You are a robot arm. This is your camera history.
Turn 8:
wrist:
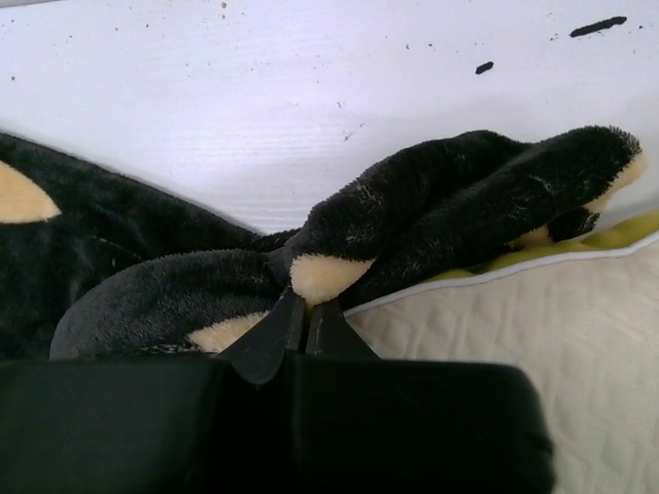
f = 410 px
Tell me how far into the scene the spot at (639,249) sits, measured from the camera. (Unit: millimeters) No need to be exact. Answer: About 165 millimetres.
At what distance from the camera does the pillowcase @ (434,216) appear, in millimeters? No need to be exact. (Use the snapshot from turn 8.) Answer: About 142 millimetres.
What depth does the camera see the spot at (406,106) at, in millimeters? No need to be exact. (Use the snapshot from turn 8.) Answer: About 221 millimetres.
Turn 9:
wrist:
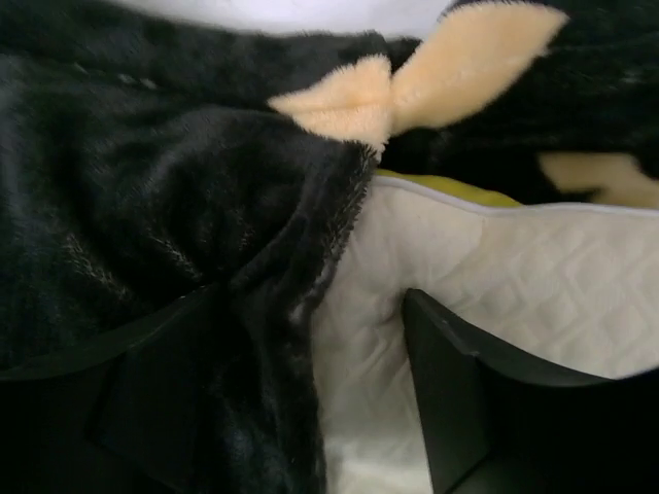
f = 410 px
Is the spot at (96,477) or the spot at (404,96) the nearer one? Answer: The spot at (96,477).
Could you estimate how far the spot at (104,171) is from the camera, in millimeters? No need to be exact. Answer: About 142 millimetres.
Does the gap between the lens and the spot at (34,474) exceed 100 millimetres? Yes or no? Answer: No.
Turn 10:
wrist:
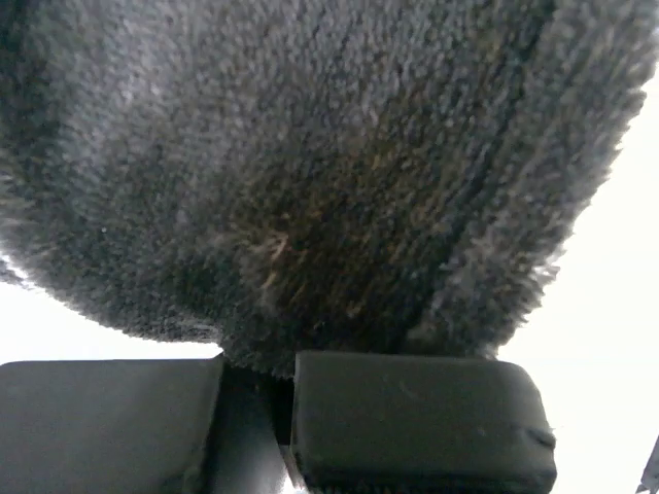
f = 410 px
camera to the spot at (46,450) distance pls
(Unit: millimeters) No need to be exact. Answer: About 30 millimetres.
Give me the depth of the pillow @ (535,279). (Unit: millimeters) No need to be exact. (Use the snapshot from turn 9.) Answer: About 139 millimetres.
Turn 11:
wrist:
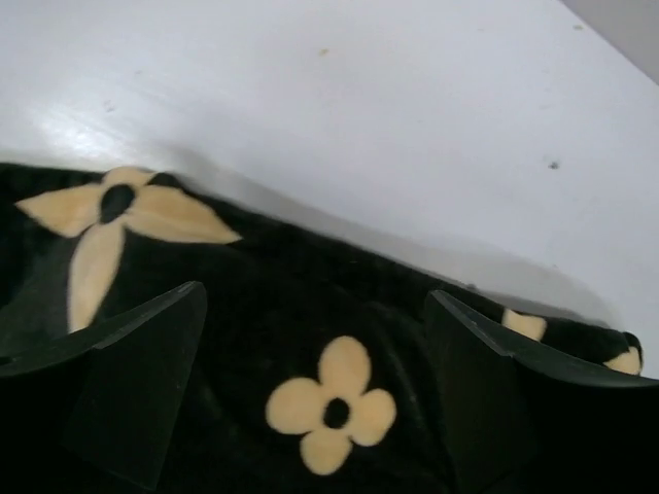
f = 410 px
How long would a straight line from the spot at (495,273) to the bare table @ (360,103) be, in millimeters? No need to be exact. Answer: About 236 millimetres.
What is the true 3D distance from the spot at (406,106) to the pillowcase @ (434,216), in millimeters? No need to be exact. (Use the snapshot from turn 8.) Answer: About 104 millimetres.
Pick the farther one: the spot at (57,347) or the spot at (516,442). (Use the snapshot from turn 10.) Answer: The spot at (57,347).
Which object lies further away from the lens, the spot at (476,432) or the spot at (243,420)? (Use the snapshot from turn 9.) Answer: The spot at (243,420).
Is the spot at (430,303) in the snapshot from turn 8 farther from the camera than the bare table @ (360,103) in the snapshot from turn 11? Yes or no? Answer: No.
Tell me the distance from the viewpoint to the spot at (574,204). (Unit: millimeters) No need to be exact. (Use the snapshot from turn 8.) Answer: About 144 millimetres.
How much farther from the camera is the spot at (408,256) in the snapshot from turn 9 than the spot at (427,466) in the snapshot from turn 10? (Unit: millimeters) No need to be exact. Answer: 113 millimetres.
